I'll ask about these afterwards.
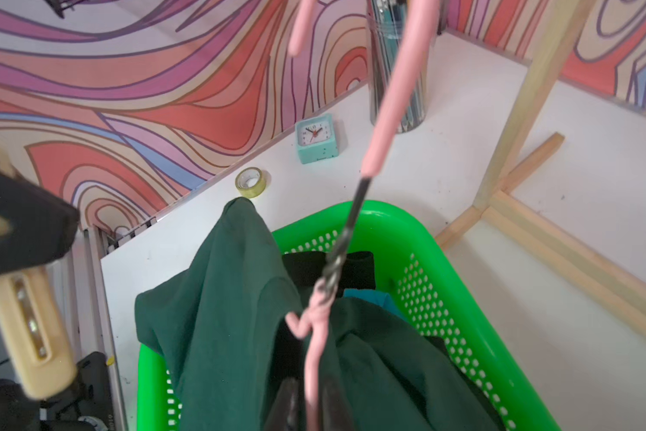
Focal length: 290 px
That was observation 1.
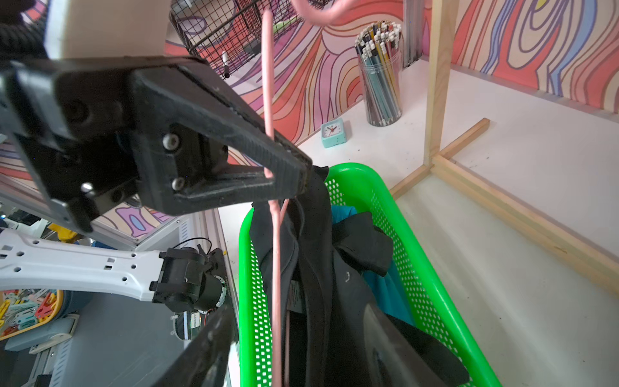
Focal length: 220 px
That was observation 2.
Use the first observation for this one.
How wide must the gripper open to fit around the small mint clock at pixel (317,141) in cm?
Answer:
Roughly 6.1 cm.
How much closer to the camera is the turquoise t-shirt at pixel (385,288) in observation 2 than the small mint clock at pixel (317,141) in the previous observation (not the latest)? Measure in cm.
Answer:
13.0 cm.
